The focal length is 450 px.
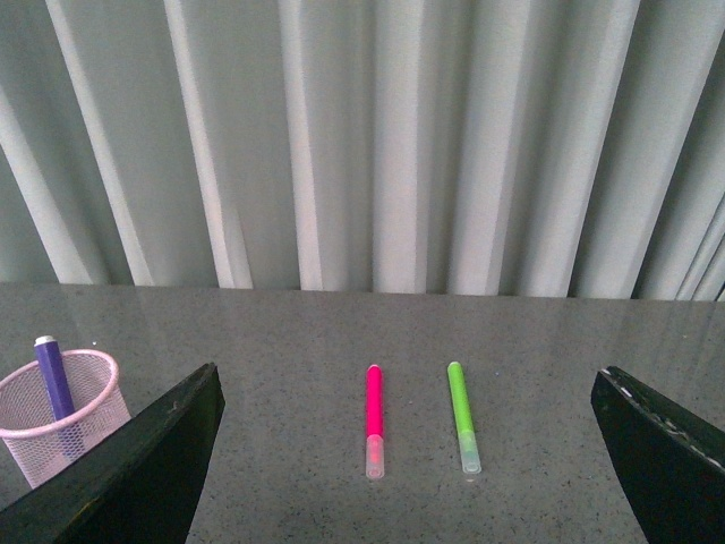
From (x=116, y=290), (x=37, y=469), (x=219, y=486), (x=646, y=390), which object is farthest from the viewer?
(x=116, y=290)

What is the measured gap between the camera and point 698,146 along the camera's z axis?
0.534 metres

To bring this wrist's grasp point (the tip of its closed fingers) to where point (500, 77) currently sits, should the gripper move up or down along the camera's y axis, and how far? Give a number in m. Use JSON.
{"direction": "up", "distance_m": 0.246}

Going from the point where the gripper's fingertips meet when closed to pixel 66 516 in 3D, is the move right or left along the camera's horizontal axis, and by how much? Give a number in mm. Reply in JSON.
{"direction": "left", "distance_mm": 48}

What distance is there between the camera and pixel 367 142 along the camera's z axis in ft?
1.904

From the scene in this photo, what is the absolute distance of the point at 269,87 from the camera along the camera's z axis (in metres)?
0.553

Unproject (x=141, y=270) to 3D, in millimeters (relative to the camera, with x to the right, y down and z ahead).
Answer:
(-326, -10, 660)

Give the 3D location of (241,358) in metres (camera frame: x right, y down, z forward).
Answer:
(-0.141, 0.095, 0.524)

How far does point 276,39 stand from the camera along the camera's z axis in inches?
20.40

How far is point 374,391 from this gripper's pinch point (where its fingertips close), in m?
0.365

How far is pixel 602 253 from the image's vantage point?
61.2cm

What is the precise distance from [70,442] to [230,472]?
0.128 meters

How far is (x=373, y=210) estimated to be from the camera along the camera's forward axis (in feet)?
2.043

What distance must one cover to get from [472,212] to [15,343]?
60.4 centimetres

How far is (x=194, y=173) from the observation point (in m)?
0.632

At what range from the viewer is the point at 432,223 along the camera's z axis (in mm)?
623

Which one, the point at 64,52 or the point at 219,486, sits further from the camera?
the point at 64,52

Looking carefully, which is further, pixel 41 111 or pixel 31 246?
pixel 31 246

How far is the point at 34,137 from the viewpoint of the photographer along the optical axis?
56.4 cm

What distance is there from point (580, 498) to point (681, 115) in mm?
424

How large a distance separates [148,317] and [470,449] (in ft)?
1.453

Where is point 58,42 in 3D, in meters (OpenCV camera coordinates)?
(-0.366, -0.282, 0.537)

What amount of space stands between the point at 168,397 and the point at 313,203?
0.515 metres

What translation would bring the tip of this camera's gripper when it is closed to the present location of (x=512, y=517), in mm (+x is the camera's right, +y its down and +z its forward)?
(109, 165, 249)

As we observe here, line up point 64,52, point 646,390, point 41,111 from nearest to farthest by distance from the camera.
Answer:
point 646,390
point 64,52
point 41,111

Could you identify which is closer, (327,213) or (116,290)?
(327,213)

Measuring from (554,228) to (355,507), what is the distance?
0.426 m
